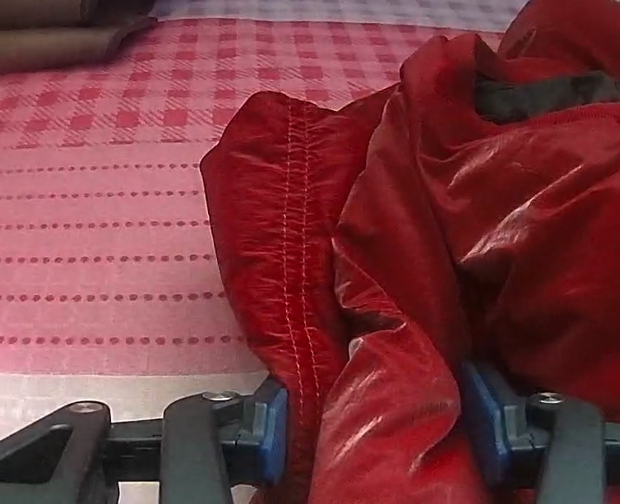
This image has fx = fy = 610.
1. Length of the straight line joining the surface at [309, 359] and the surface at [228, 31]?
0.288 meters
2. Depth to the surface at [64, 132], please.
0.275 meters
3. Need depth of the surface at [309, 359] from the camera.
0.146 meters
4. Distance between the surface at [67, 449] and the surface at [203, 2] please
0.391 meters
5. how far away is the surface at [63, 174] from the camera in this shot
0.250 meters
